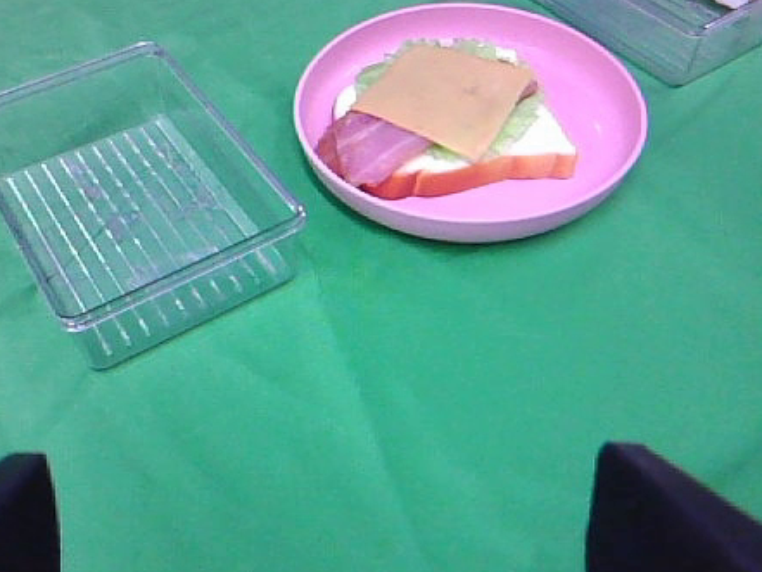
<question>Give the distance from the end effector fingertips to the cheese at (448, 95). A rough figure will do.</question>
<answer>436 mm.</answer>
